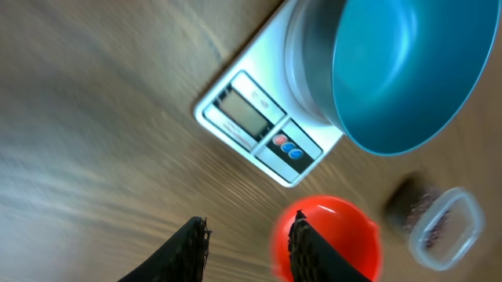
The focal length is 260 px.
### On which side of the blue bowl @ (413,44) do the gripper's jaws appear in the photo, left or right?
left

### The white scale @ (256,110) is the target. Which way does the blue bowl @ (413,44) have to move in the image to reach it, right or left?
left

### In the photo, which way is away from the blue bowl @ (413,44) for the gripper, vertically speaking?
down

